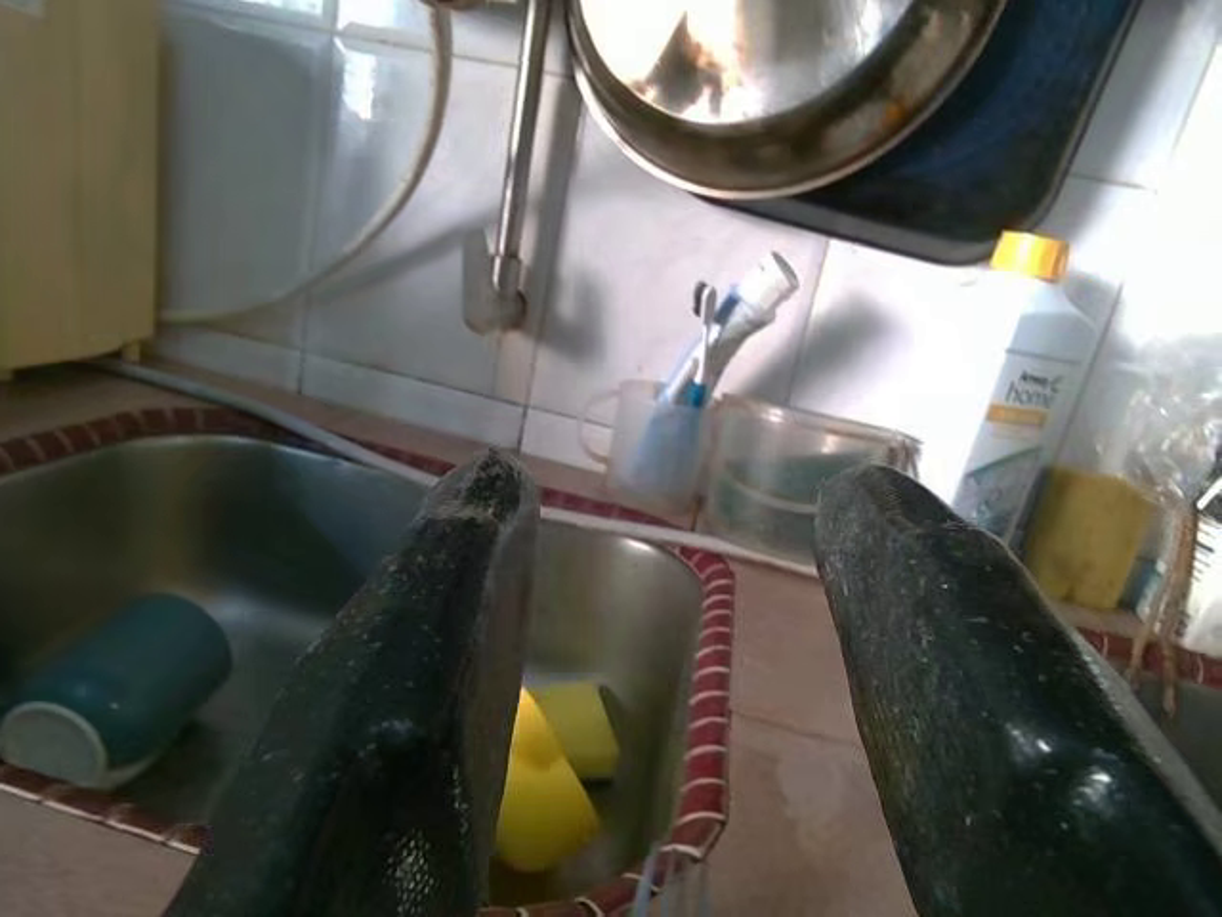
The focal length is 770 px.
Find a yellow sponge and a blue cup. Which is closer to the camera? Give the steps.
Yellow sponge: at (575, 711), depth ≈ 50.7 cm
Blue cup: at (107, 705), depth ≈ 40.0 cm
Comparison: 40.0 < 50.7
Closer: blue cup
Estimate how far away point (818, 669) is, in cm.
37.8
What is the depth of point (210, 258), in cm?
61.6
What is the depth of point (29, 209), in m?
0.471
